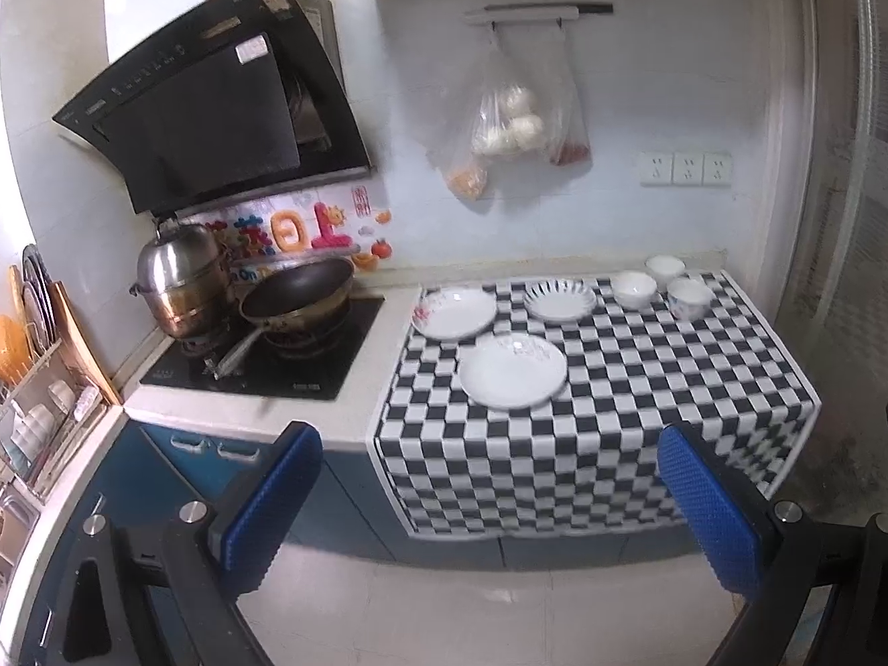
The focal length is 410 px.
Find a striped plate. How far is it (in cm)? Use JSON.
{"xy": [560, 301], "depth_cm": 93.4}
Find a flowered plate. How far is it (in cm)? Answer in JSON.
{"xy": [455, 312], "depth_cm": 94.6}
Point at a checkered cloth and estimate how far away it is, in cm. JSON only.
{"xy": [653, 384], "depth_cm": 67.9}
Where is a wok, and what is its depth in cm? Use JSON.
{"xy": [297, 294], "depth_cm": 92.3}
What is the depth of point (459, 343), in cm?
84.3
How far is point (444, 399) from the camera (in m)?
0.703
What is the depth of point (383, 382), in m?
0.755
